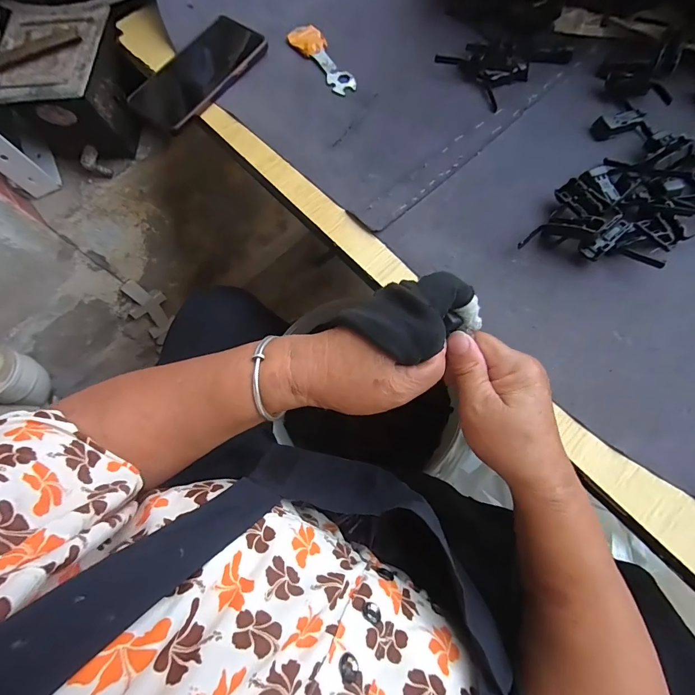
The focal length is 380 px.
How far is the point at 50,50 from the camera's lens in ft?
1.46

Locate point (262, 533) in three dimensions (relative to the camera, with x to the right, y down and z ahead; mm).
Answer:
(-53, 115, 234)

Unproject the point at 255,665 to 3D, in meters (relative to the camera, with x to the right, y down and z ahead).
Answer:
(-0.041, 0.140, 0.167)

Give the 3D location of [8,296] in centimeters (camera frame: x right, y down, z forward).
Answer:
(-48.7, -7.4, 54.2)

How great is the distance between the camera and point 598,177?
360 mm

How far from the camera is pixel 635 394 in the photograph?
30.6 cm

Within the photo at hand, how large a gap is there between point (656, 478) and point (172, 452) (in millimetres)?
357

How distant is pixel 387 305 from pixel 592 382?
0.656 ft

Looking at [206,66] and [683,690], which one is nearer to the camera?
[683,690]

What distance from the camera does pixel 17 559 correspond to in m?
0.14

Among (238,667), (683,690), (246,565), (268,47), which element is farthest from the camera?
(268,47)

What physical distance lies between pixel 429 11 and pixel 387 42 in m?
0.07

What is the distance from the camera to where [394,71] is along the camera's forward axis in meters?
0.43

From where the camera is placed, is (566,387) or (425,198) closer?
(566,387)

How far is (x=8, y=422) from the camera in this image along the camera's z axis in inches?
9.05

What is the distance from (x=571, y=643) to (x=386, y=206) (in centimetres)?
36.2

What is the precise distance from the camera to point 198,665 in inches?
6.07

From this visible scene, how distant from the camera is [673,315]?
0.33 metres

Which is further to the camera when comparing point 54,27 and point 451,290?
point 54,27

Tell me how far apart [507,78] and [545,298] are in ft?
0.87

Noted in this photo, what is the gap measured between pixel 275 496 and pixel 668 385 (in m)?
0.32

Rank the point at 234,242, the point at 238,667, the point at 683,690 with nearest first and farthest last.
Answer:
the point at 238,667 < the point at 683,690 < the point at 234,242

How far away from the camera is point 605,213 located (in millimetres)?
333
